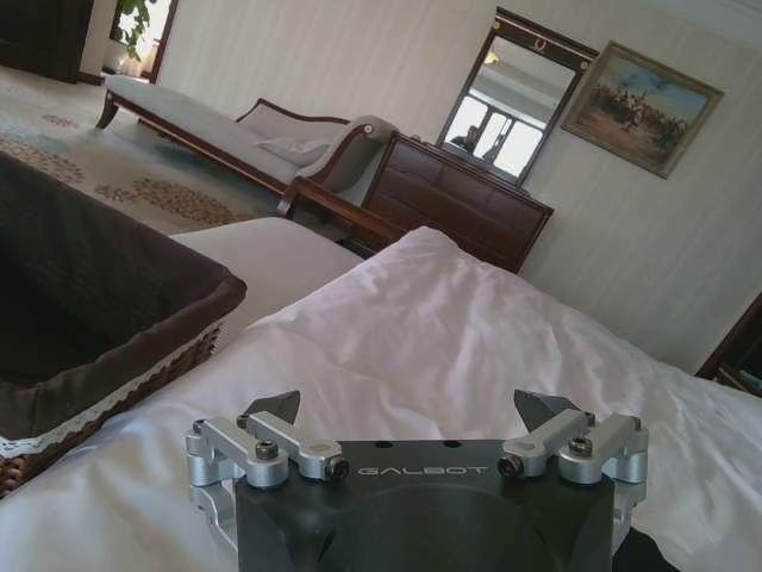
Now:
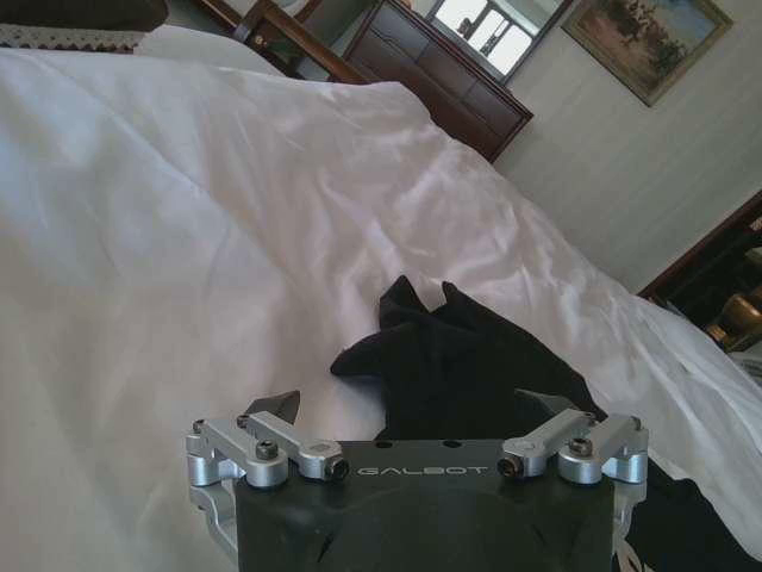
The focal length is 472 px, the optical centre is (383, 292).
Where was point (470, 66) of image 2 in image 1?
[485, 179]
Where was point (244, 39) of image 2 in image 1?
[286, 213]
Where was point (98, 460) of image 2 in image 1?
out of view
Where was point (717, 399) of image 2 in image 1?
out of view
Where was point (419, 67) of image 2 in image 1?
[437, 188]
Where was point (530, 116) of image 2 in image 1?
[551, 211]
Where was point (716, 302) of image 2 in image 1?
out of view
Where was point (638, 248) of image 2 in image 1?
[694, 312]
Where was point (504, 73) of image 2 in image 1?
[517, 175]
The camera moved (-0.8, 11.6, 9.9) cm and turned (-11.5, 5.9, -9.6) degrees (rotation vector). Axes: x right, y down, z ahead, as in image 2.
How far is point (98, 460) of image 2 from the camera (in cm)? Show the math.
Same point in image 1: out of view, so can't triangulate
Depth by eye ≈ 16.0 cm
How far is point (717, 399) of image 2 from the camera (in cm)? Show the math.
Same point in image 1: out of view, so can't triangulate
Depth by eye ≈ 96.0 cm
